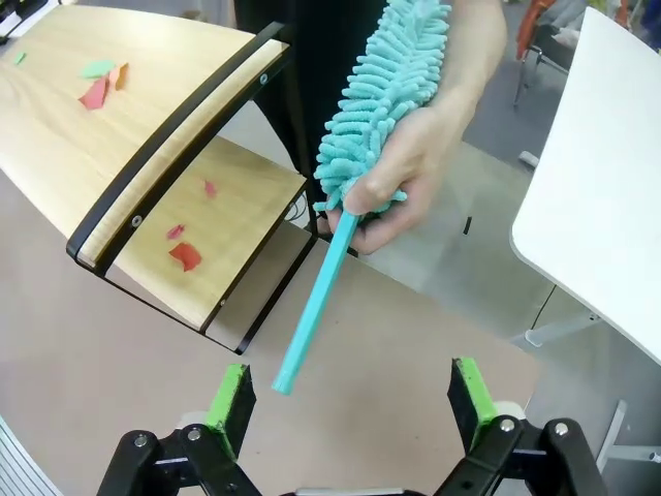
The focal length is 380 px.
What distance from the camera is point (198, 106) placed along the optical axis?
239 mm

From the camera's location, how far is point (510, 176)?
4.879 feet

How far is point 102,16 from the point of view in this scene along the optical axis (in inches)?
13.68

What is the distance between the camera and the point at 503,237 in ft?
4.602

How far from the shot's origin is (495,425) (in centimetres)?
9.0

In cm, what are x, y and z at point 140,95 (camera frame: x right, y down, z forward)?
(-14.6, -13.4, 26.7)

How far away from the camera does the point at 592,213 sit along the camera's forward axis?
0.507m

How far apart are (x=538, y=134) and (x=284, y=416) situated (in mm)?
1688

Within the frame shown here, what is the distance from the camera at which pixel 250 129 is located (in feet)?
5.034

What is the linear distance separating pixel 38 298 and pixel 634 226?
1110mm

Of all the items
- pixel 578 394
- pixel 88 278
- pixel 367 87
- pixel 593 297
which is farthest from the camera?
pixel 578 394

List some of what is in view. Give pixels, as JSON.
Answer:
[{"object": "duster", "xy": [384, 87]}]

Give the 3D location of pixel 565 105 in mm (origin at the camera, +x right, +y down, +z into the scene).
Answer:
(478, -296, 580)

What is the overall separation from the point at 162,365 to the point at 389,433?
338 mm

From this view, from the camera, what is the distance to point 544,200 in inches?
20.65

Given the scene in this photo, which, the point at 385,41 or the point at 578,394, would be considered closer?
the point at 385,41

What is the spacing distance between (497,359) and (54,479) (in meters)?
0.753
